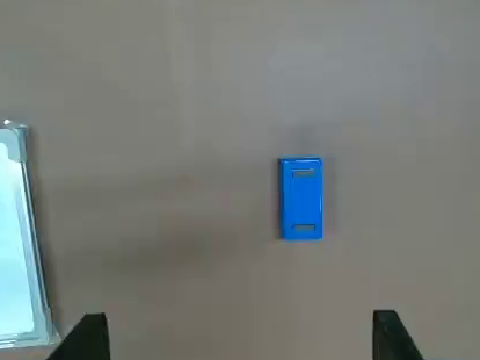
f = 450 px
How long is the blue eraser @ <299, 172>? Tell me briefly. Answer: Estimated 10.8 centimetres.
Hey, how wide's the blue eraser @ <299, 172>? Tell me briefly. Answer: 5.3 centimetres wide.
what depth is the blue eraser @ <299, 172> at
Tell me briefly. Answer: The depth is 58.4 centimetres.
